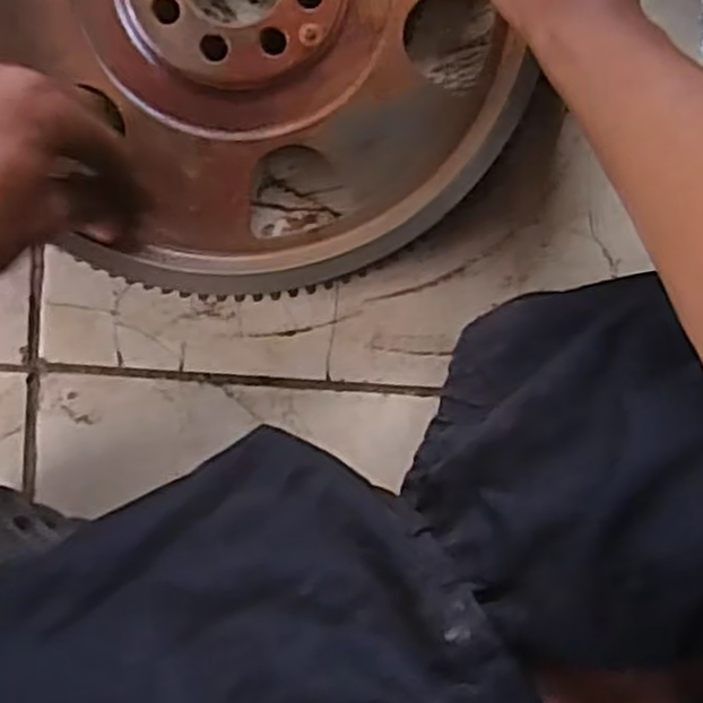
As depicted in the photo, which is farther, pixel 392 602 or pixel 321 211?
pixel 321 211

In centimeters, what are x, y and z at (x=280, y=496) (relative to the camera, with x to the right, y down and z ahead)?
(-3.2, 6.6, 40.6)

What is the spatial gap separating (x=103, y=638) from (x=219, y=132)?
235 millimetres

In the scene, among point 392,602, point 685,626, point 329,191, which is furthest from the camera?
point 329,191

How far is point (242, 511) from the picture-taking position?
1.312ft

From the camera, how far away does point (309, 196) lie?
45.3 cm

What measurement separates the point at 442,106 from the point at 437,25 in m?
0.048

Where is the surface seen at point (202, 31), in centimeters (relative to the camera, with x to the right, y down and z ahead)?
(-7.4, -16.1, 41.2)

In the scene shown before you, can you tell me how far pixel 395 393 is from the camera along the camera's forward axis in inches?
18.84

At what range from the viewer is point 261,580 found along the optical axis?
1.270 feet

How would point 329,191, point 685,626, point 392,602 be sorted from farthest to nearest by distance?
1. point 329,191
2. point 392,602
3. point 685,626

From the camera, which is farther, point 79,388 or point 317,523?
point 79,388

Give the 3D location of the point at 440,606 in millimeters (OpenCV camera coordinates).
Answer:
(40, 111, 385)

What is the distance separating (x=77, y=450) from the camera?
1.613ft

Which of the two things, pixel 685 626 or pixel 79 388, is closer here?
pixel 685 626

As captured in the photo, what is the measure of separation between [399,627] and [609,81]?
0.251m

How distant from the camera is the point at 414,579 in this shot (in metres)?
0.385

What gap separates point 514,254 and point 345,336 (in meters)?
0.105

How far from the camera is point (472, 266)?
460 mm

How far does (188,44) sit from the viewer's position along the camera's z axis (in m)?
0.414

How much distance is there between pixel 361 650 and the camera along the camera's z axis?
14.96 inches

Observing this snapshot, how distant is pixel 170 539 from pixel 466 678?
0.141m

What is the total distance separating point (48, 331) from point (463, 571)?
0.255 metres
